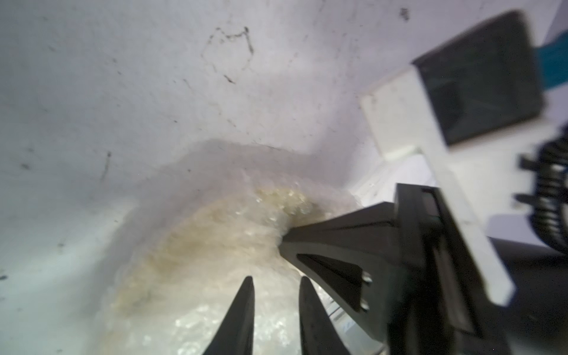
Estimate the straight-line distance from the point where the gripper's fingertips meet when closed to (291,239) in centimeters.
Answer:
4.7

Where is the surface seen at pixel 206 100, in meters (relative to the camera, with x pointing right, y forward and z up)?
(-0.035, 0.095, 0.033)

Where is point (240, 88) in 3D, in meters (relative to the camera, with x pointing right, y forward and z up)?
(-0.021, 0.101, 0.041)

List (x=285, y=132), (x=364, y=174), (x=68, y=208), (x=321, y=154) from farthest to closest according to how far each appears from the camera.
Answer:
(x=364, y=174) > (x=321, y=154) > (x=285, y=132) > (x=68, y=208)

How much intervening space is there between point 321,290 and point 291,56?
0.21m

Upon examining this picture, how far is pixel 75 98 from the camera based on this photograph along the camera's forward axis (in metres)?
0.07

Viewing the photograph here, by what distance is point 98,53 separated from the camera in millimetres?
71

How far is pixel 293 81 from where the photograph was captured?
0.375 feet

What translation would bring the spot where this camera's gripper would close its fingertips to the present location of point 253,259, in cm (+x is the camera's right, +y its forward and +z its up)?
(-2.0, 4.8, -0.7)

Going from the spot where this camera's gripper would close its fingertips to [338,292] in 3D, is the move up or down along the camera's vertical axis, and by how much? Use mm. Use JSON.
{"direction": "down", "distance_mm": 24}

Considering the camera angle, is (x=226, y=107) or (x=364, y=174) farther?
(x=364, y=174)

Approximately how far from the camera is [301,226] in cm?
14.6

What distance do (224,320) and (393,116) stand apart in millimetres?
90

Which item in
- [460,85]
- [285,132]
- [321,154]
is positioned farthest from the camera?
[321,154]

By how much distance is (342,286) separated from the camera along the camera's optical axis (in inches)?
5.40

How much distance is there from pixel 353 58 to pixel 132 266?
0.575ft

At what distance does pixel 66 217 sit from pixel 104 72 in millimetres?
59

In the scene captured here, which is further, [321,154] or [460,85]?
[321,154]

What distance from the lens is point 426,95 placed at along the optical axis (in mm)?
67

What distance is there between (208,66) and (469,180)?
0.377 ft

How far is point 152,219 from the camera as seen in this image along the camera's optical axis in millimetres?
102

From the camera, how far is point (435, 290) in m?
0.09

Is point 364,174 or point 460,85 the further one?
point 364,174

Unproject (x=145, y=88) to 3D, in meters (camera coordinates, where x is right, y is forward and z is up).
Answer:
(-0.056, 0.081, 0.033)

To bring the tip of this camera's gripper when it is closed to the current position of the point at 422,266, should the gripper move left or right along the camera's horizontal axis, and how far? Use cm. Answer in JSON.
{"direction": "right", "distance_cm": 6.4}

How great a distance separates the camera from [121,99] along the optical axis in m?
0.08
